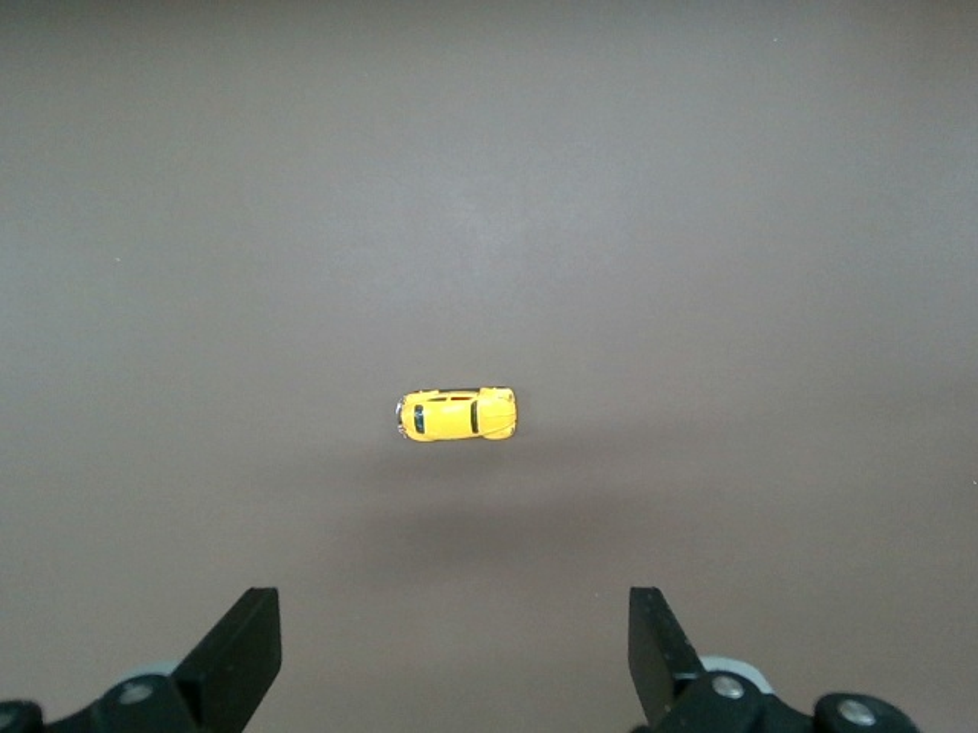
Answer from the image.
What's the minimum gripper opening that fits around the yellow beetle car?
A. 3.3 inches B. 6.5 inches C. 12.6 inches D. 1.7 inches
Answer:
D. 1.7 inches
Estimate the actual length of the yellow beetle car.
A. 10.6 inches B. 6.7 inches C. 4.3 inches D. 2.7 inches
Answer:
C. 4.3 inches
How far away does the yellow beetle car sit from the point where this was shot?
A. 37.3 inches B. 11.6 inches C. 20.8 inches
Answer:
C. 20.8 inches
